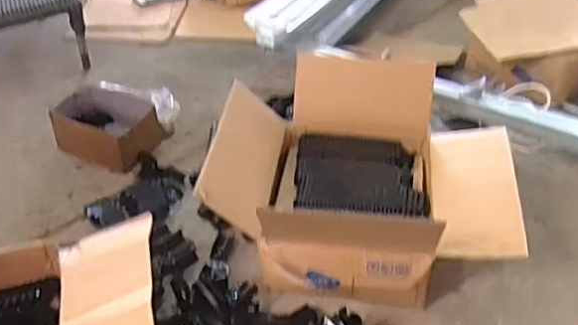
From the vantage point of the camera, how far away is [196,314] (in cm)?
95.1

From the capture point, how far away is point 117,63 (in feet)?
5.109

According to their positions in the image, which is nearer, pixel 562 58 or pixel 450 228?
pixel 450 228

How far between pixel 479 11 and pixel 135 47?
900 mm

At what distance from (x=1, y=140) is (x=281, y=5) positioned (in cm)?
69.2

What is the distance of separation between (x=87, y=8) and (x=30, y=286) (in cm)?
105.1

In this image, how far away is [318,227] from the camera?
89.0 centimetres

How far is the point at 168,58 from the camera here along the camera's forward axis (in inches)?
61.84

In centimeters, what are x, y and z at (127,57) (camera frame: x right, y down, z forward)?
(-42.9, -28.0, 157.3)

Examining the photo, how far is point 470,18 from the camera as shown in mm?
1470

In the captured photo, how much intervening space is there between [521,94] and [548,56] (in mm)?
126

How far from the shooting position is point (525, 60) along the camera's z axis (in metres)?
1.389

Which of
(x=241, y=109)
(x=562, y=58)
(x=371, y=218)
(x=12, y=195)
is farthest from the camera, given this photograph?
(x=562, y=58)

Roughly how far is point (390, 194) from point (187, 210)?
0.393 m

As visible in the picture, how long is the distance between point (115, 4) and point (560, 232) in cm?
136.8

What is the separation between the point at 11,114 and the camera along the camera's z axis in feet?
4.550

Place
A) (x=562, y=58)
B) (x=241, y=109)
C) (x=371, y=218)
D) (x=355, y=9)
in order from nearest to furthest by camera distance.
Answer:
(x=371, y=218) → (x=241, y=109) → (x=562, y=58) → (x=355, y=9)

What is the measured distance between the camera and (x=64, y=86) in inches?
58.41

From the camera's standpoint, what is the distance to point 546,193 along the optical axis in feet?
3.908

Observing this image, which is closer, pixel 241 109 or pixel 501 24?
pixel 241 109

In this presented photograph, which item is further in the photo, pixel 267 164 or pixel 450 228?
pixel 267 164

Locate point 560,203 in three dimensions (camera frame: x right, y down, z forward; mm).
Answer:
(533, 80, 1167)

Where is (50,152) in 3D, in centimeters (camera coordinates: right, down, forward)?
(-51.7, -2.2, 128.3)
